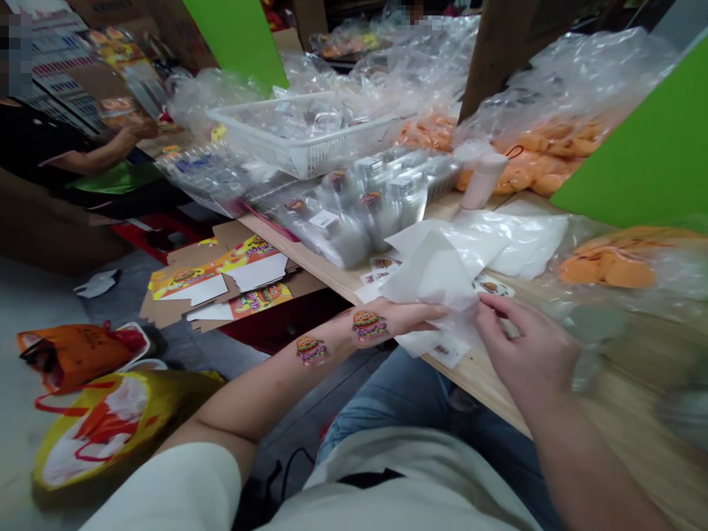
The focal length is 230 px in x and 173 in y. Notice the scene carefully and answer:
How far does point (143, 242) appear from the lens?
1.400m

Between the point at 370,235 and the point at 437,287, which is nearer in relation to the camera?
the point at 437,287

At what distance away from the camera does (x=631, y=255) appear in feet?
1.211

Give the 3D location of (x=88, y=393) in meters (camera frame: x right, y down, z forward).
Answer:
(-0.947, 0.606, 0.824)

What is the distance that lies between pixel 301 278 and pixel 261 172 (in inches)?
15.57

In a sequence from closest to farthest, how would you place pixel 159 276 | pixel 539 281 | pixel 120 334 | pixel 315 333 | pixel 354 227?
pixel 315 333 → pixel 354 227 → pixel 539 281 → pixel 159 276 → pixel 120 334

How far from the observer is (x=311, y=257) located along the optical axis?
1.788 ft

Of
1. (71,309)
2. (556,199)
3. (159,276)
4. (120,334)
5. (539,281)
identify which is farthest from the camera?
(71,309)

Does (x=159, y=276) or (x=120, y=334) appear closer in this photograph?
(x=159, y=276)

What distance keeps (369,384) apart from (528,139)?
817mm

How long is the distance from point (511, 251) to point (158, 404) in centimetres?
115.2

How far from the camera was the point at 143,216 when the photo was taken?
1.261 meters

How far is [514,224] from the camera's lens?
1.703 feet

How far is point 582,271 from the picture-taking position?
1.378 feet

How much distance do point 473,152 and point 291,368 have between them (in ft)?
2.310

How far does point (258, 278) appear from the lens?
26.21 inches

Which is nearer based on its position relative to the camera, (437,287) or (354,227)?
(437,287)

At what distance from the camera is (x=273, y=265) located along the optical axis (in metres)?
0.749

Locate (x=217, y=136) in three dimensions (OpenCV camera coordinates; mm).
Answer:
(-597, -751, 1003)

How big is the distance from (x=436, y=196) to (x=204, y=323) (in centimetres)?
74.4

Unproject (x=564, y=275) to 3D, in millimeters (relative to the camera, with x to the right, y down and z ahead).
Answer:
(400, 26, 442)

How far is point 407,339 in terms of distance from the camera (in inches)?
15.80

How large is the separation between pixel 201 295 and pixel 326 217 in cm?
48.0
